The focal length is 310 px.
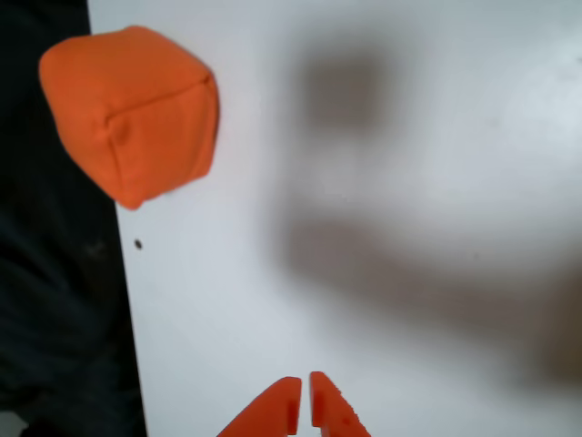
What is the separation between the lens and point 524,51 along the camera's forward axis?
101 millimetres

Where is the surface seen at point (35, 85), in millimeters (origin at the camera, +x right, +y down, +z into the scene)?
(-199, -108, 245)

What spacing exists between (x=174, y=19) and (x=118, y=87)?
0.05 meters

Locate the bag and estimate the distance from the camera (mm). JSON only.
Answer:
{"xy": [132, 108], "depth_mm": 130}

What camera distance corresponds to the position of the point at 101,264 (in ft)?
1.15

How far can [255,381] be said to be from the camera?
0.739 feet

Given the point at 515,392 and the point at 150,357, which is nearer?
the point at 515,392

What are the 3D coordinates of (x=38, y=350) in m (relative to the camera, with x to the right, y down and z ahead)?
(-0.331, 0.169, 0.414)

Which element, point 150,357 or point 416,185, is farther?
point 150,357

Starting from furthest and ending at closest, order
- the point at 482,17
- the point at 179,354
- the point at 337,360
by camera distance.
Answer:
1. the point at 179,354
2. the point at 337,360
3. the point at 482,17

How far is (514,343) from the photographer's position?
13.8 centimetres

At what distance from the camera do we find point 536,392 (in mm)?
141

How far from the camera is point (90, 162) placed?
151 mm

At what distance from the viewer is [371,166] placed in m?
0.14

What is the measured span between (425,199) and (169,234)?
0.526 feet

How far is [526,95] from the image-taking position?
105 mm

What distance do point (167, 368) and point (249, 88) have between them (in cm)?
24.5

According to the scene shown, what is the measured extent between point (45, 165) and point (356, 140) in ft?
0.92
